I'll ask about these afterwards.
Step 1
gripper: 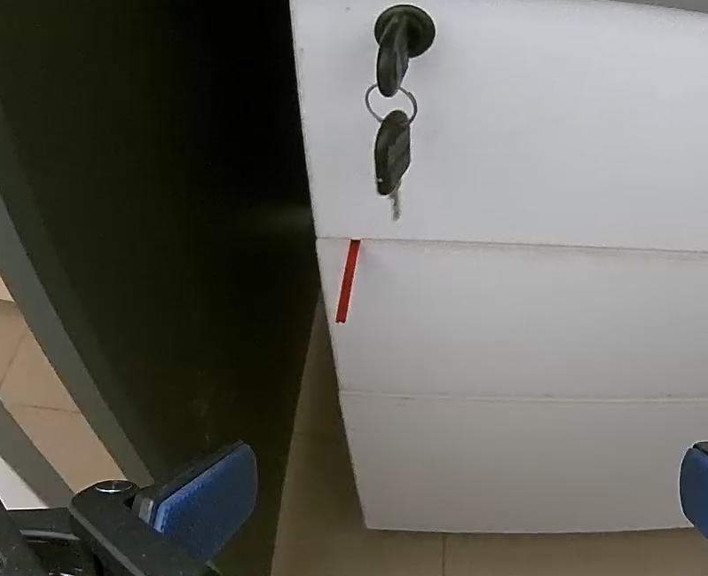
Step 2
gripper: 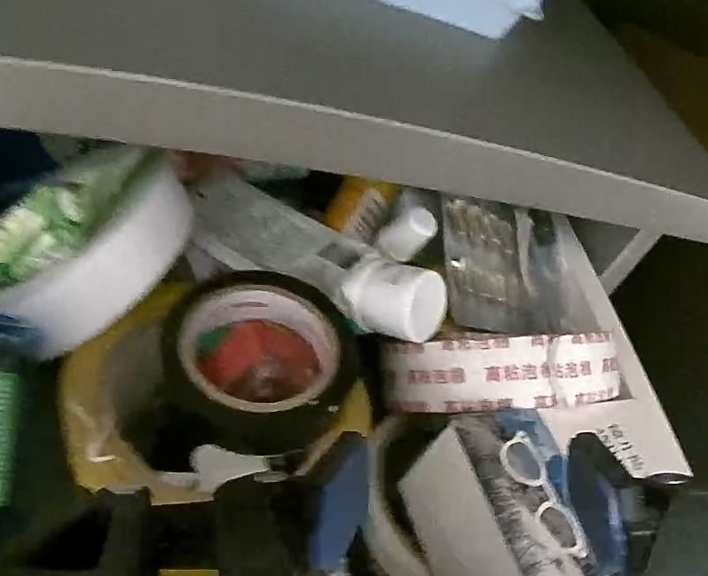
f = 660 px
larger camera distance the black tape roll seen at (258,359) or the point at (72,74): The black tape roll seen at (258,359).
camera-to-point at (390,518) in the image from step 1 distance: 584 mm.
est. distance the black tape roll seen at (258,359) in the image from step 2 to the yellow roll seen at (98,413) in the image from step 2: 57 mm.
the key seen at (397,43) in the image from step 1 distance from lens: 224 mm.
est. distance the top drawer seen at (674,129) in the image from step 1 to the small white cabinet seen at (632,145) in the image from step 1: 21 mm.
